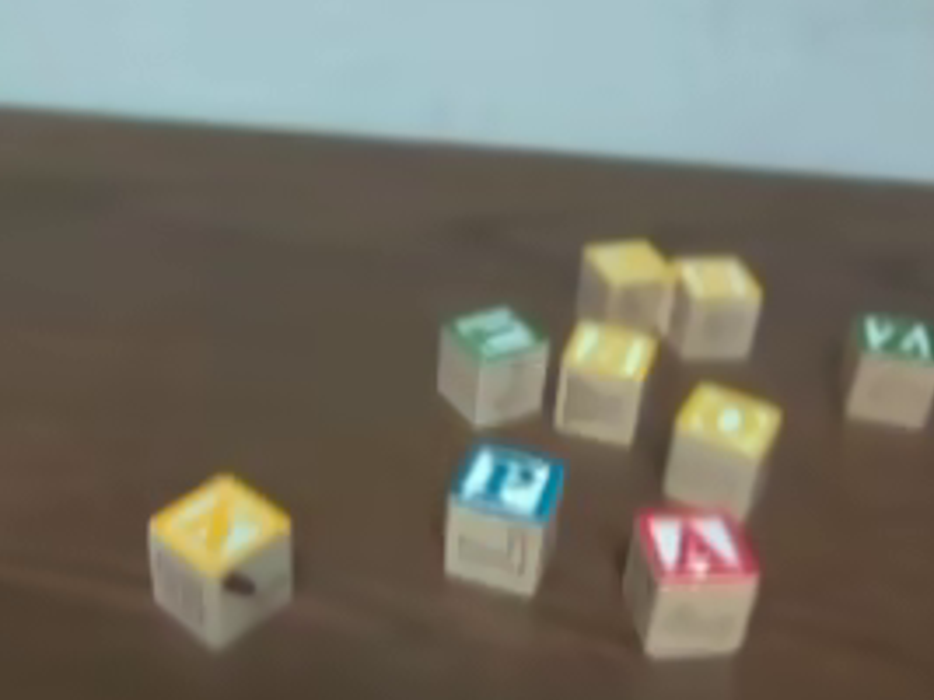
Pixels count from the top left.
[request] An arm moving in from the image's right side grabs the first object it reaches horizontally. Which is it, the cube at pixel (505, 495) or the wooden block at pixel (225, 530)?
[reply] the cube
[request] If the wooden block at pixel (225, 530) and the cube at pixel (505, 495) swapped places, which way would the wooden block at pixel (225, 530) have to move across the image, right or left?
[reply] right
